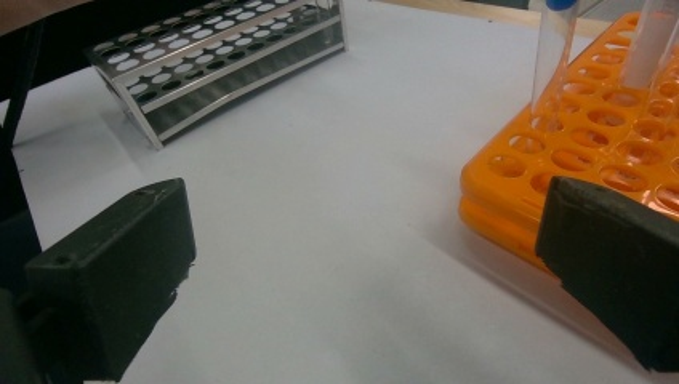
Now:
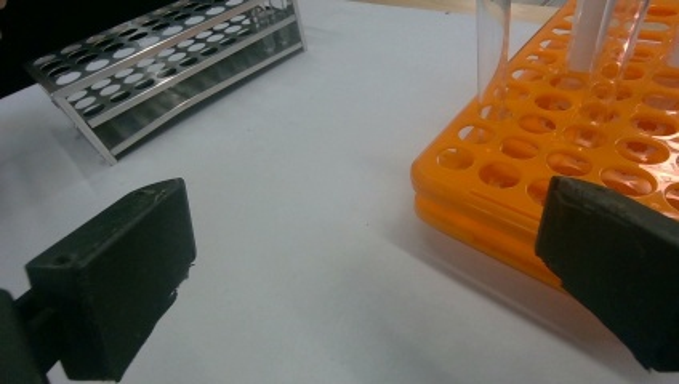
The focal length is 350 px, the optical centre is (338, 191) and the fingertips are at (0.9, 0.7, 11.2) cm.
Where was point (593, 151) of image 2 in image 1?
[647, 168]
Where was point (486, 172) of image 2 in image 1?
[537, 181]
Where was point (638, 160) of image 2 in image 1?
out of view
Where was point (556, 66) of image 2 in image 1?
[610, 81]
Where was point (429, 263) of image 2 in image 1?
[470, 266]
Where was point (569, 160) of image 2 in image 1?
[617, 176]
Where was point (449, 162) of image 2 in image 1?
[499, 169]
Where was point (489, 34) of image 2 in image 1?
[548, 46]
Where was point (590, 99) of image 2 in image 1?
[645, 116]
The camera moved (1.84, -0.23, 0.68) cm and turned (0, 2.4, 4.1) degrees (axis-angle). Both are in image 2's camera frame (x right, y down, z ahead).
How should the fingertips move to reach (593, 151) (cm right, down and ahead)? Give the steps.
Match in image 1: (647, 168)
Lens distortion: small
Corrected for the turn = (647, 168) rotated by (0, -2.4, -4.1) degrees = (620, 148)
Disparity in x = 620 − 593 = 27 px
Pixels from centre = 620 − 338 = 282 px
Depth = (focal length × move right − pixels from centre × move ahead) ÷ disparity = (350 × 1.84 − 282 × 0.68) ÷ 27 = (644 − 191.76) ÷ 27 = 452.24 ÷ 27 = 16.7 cm
Right of the camera ≈ 12.3 cm
Down from the camera ≈ -2.0 cm
From the fingertips = (right, down, depth) − fingertips = (12.3, -2.0, 16.7) − (0.9, 0.7, 11.2) = (11.4, -2.7, 5.5) cm
Would closing now pinch that exact spot? no
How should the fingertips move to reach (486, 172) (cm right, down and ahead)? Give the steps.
Match in image 1: (537, 181)
Lens distortion: small
Corrected for the turn = (537, 181) rotated by (0, -2.4, -4.1) degrees = (517, 168)
Disparity in x = 517 − 486 = 31 px
Pixels from centre = 517 − 338 = 179 px
Depth = (focal length × move right − pixels from centre × move ahead) ÷ disparity = (350 × 1.84 − 179 × 0.68) ÷ 31 = (644 − 121.72) ÷ 31 = 522.28 ÷ 31 = 16.8 cm
Right of the camera = (x − centre x) × depth ÷ focal length = (486 − 338) × 16.8 ÷ 350 = 7.1 cm
Down from the camera = (y − centre y) × depth ÷ focal length = (172 − 191) × 16.8 ÷ 350 = -0.9 cm
From the fingertips = (right, down, depth) − fingertips = (7.1, -0.9, 16.8) − (0.9, 0.7, 11.2) = (6.2, -1.6, 5.6) cm
Would closing now pinch that exact spot? no
